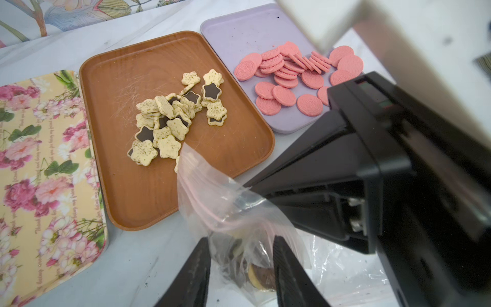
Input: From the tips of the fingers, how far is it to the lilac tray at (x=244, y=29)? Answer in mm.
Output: 415 mm, roughly.
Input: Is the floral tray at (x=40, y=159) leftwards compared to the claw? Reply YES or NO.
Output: YES.
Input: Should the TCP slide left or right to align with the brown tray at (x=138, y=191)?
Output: Going by the photo, left.
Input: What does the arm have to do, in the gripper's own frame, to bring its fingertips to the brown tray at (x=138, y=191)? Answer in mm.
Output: Shift 128 mm left, 50 mm down and 105 mm forward.
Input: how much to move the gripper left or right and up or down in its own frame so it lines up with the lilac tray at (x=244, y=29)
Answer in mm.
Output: Shift 3 mm right and 139 mm up.
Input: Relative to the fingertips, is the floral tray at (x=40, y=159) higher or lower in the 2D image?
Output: The floral tray at (x=40, y=159) is higher in the 2D image.
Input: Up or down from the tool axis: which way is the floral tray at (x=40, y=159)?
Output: Move the gripper down.
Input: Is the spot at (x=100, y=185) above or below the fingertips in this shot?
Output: In the shot, the spot at (x=100, y=185) is above the fingertips.
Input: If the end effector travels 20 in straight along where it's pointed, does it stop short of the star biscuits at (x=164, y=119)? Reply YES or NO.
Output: NO.
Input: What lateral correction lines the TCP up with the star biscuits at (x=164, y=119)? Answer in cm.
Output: 11 cm left.
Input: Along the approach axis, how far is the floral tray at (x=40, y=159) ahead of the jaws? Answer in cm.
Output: Approximately 13 cm.
